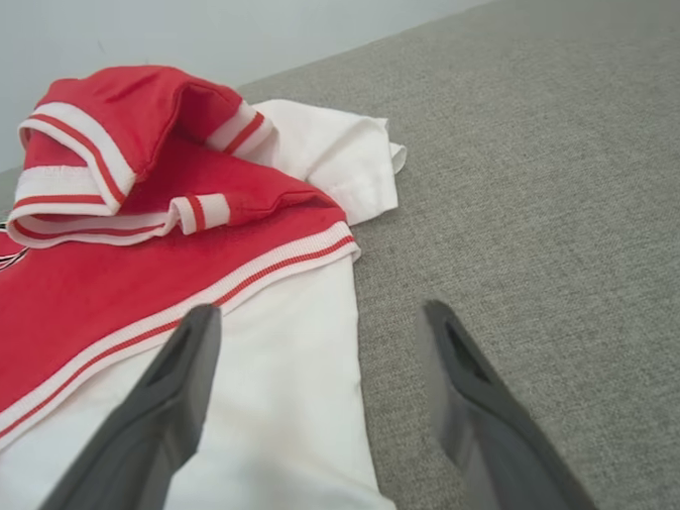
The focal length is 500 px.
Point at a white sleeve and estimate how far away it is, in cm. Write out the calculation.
Location: (329, 146)
Edge pixels: (252, 149), (394, 177)
Span in the image = √((394 - 252)² + (177 - 149)²) = 145 px
Real span ≈ 5.6 cm
Depth = focal length × real span / span in the image = 500 × 5.6 / 145 = 19.3 cm
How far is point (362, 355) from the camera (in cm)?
15.9
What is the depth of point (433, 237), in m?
0.185
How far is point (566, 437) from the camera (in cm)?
13.1
